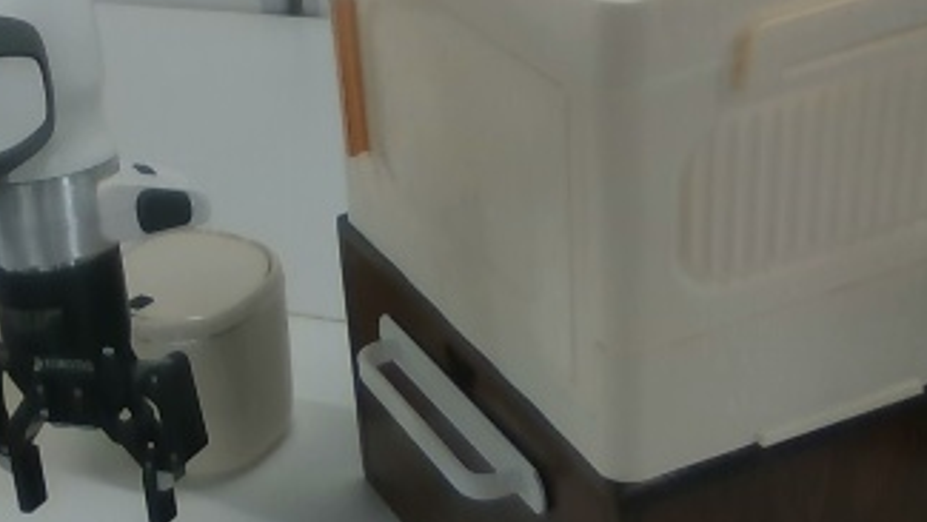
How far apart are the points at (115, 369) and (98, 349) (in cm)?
1.7
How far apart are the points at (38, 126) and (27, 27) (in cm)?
5.0
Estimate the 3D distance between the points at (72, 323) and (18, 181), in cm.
8.5
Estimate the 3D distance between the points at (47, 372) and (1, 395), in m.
0.058
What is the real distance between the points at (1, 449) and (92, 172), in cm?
19.3
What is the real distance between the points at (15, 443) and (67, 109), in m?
0.215
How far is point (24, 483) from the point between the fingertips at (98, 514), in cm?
4.8
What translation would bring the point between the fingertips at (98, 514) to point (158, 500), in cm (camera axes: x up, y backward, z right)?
1.0, 3.7, 3.7
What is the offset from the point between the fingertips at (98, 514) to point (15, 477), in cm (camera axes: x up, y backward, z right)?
2.2, -0.3, -4.9
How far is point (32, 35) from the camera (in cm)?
85.5
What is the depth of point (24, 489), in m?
1.026
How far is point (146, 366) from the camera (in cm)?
95.4
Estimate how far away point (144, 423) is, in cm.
97.7
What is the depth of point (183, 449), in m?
0.955
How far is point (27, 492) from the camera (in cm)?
102.8
